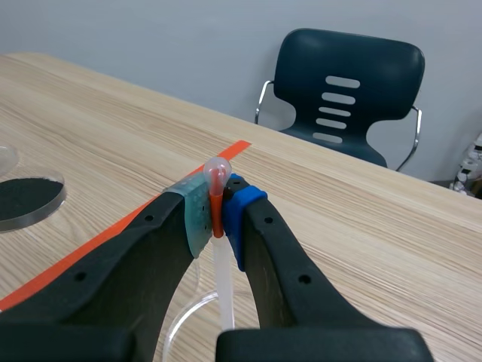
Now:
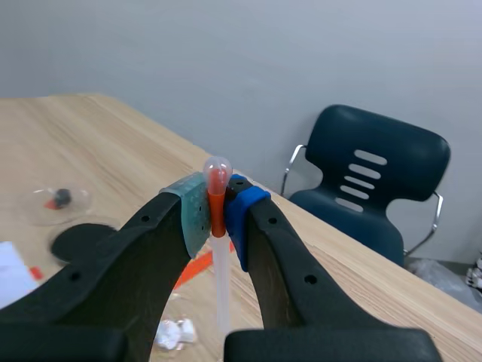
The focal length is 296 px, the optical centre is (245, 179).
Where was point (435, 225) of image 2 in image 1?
[417, 140]
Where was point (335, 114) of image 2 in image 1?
[298, 41]
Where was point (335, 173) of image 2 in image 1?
[308, 107]
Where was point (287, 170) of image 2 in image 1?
[257, 110]
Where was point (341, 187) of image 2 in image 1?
[317, 120]
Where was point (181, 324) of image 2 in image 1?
hidden
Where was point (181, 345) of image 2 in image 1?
hidden
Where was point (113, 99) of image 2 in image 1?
[42, 55]
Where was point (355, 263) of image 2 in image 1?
[342, 175]
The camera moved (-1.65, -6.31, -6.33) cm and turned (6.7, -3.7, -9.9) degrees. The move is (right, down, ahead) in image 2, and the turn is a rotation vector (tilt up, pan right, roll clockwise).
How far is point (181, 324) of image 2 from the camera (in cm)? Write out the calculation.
In image 1: hidden, so can't triangulate
Depth ≈ 29.3 cm
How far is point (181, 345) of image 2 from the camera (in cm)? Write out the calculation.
In image 1: hidden, so can't triangulate
Depth ≈ 28.1 cm
